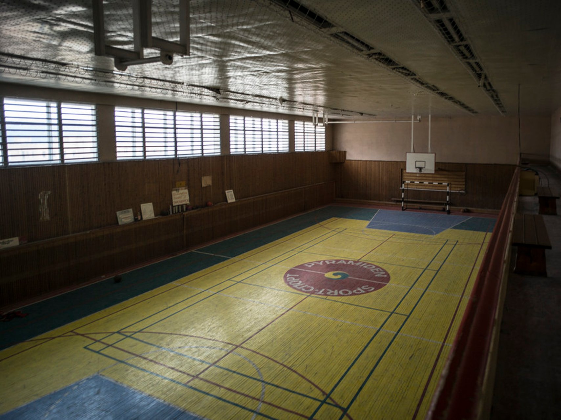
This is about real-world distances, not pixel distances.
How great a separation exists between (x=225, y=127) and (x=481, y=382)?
14.6 meters

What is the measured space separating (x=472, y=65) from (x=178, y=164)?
8169mm

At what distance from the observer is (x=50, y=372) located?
5.76 metres

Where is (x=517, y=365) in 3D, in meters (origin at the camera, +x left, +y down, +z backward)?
(-1.33, 0.87, -2.34)

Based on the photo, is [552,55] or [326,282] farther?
[326,282]

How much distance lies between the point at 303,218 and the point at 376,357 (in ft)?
36.9

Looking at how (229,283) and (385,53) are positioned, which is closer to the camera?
(385,53)

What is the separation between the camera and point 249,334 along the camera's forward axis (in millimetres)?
6711

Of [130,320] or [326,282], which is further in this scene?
[326,282]

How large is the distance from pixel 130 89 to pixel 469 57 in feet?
23.3

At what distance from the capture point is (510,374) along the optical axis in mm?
2246

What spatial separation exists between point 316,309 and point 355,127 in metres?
15.8

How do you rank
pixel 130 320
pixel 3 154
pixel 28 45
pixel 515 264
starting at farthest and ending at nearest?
pixel 3 154
pixel 130 320
pixel 28 45
pixel 515 264

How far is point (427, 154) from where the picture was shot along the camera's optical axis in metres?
18.2

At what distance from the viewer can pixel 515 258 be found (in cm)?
442

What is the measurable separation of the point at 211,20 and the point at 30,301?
22.7 feet

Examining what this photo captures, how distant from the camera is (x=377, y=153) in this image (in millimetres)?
21413

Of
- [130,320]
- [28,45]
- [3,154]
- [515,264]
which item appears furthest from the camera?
[3,154]

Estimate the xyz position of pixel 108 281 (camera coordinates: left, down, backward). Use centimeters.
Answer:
(383, 159, -960)

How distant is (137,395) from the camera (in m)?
5.12

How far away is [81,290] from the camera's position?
29.8 ft

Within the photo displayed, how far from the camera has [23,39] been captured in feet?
17.6

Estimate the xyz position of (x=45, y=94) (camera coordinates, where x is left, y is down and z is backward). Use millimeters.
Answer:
(5150, -2540, -9477)
